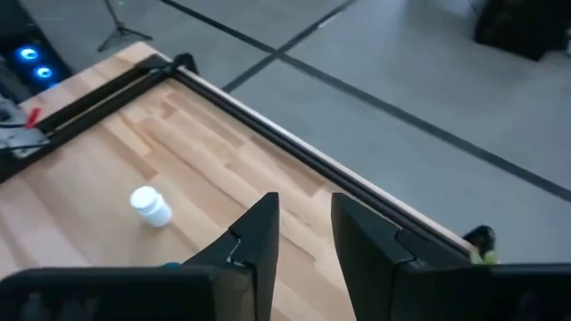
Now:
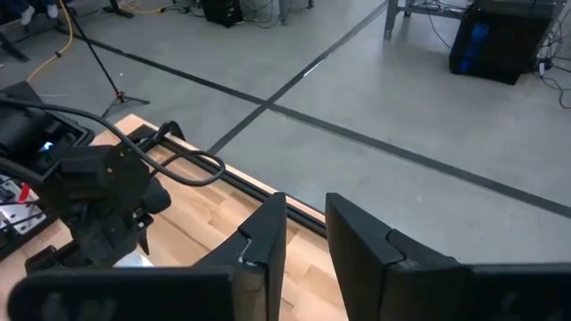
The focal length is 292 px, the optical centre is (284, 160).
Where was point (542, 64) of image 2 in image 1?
[570, 42]
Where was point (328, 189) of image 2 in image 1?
[333, 148]
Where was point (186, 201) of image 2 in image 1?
[202, 141]
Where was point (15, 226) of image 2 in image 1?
[14, 150]
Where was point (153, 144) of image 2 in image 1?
[164, 76]
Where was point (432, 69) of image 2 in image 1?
[455, 34]
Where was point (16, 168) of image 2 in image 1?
moved
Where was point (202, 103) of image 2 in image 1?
[208, 45]
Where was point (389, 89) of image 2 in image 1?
[407, 52]
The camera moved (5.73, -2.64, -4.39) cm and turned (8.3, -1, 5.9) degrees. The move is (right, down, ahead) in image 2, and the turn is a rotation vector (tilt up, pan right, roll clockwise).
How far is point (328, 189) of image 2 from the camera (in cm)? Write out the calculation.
In image 1: (333, 148)
Lens distortion: small
Corrected for the turn = (333, 148) rotated by (-8.3, 1, -5.9) degrees = (339, 185)
Parallax in x = 339 - 328 = 11 px
Pixels from centre = 339 - 284 = 55 px
Depth = (focal length * move right - pixels from centre * move ahead) / parallax = (292 * 5.73 - 55 * (-4.39)) / 11 = (1673.16 - (-241.45)) / 11 = 1914.61 / 11 = 174.1 cm
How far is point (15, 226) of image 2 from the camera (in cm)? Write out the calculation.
In image 1: (14, 150)
Lens distortion: small
Corrected for the turn = (14, 150) rotated by (-8.3, 1, -5.9) degrees = (23, 220)
Parallax in x = 23 - 15 = 8 px, too small to triangulate
Depth ≈ 58.3 cm
